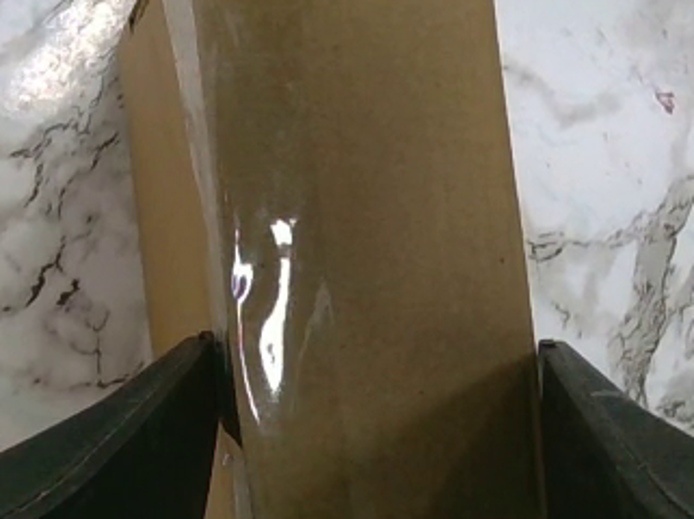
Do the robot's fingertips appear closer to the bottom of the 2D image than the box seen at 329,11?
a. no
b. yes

b.

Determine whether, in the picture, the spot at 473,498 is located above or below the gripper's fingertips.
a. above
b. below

b.

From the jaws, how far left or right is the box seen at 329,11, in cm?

Left 0.6 cm

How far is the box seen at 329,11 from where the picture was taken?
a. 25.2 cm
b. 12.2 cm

b.

